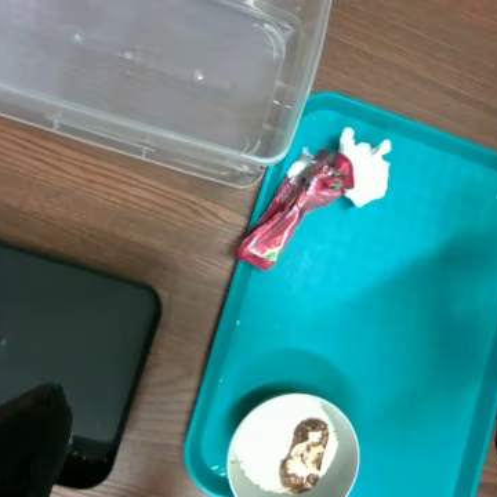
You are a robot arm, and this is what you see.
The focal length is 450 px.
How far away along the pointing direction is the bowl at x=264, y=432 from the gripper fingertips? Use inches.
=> 9.3 inches
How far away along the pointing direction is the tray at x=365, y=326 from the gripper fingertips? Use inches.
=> 12.3 inches
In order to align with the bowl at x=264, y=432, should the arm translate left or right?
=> Left
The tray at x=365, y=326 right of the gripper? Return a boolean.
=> True
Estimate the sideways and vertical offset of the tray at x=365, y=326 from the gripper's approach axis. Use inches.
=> Right: 3.2 inches, then down: 8.0 inches
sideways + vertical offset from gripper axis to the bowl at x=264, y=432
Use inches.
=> Left: 0.8 inches, then down: 10.7 inches
